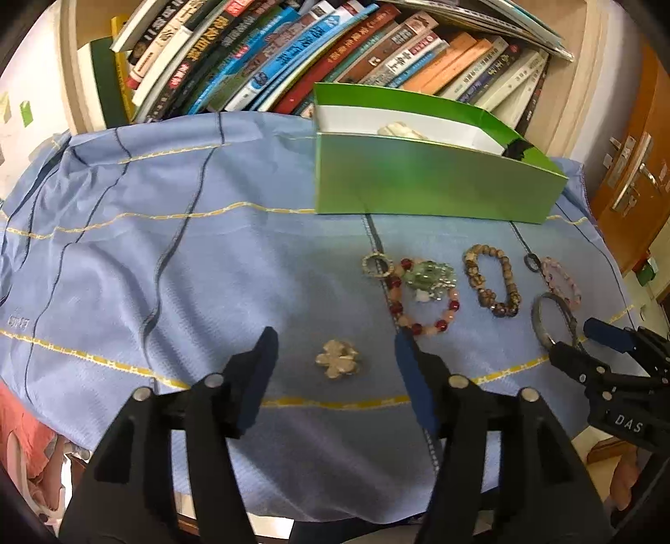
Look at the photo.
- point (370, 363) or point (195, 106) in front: Point (370, 363).
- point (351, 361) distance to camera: 133 millimetres.
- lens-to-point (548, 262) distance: 200 millimetres.
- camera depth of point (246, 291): 161 millimetres.
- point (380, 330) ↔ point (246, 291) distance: 88 millimetres.
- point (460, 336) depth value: 152 millimetres.
